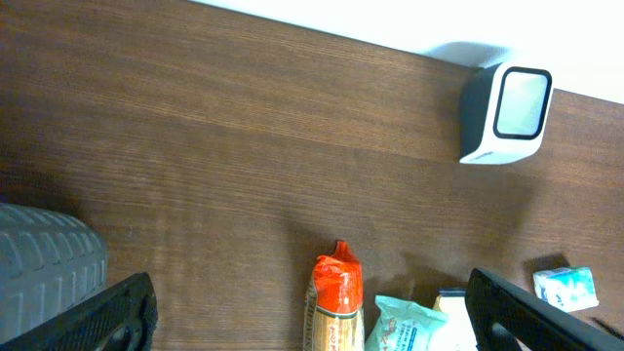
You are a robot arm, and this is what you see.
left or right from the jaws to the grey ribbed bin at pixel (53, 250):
Left
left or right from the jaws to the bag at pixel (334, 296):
Right
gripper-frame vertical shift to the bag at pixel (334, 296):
Down by 18.7 cm
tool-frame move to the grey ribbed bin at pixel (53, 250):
Left by 19.2 cm / down by 7.9 cm / forward by 11.2 cm
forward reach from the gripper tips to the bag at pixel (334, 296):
17.2 cm
